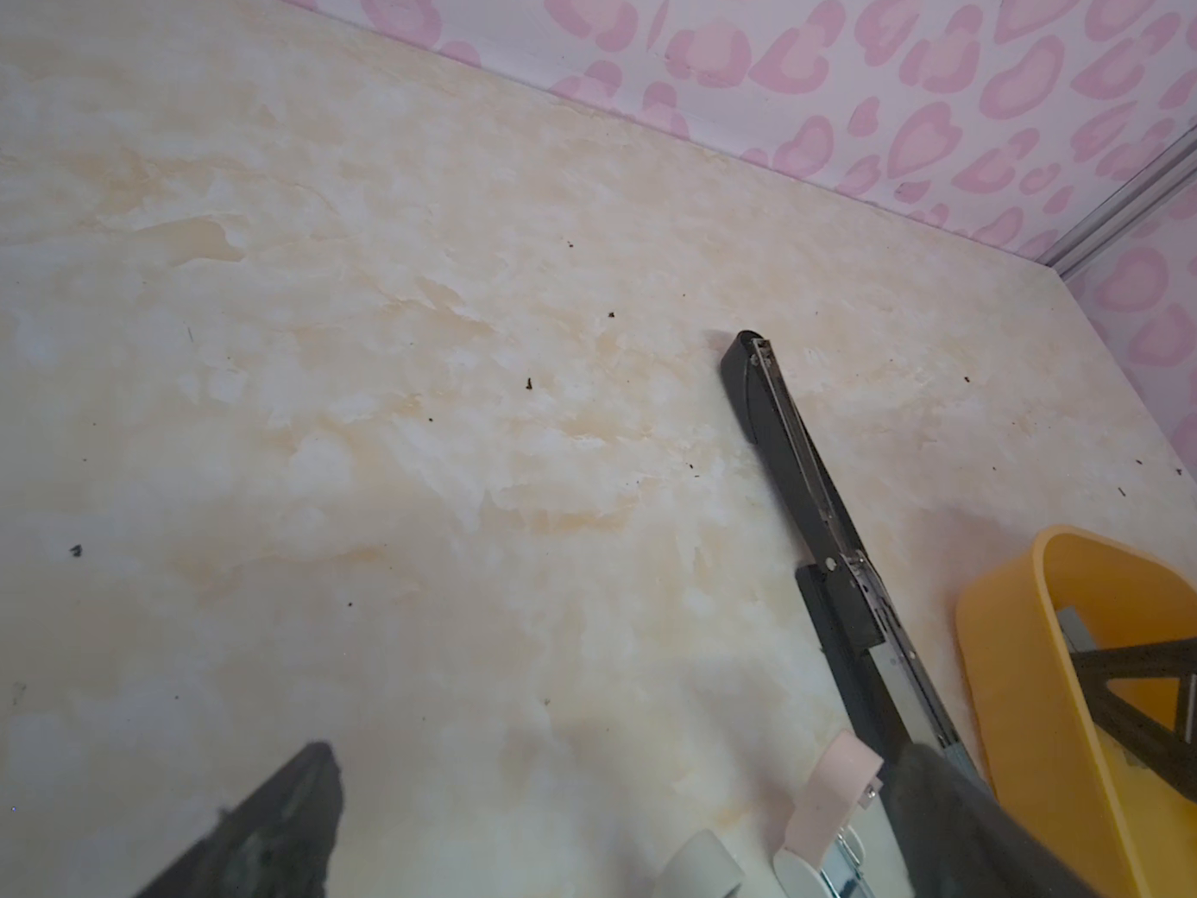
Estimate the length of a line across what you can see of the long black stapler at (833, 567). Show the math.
True span: about 3.8 cm
Opposite edges: (798, 585), (866, 552)
Span in the image = sqrt((866 - 798)^2 + (585 - 552)^2) = 76 px
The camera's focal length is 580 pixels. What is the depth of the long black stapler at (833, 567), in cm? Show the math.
Distance from the camera = focal length * true span / span in the image = 580 * 3.8 / 76 = 29.0 cm
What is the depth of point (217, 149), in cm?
30.9
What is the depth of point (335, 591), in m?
0.23
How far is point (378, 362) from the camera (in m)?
0.28
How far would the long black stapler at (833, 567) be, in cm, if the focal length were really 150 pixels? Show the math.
Distance from the camera = focal length * true span / span in the image = 150 * 3.8 / 76 = 7.5 cm
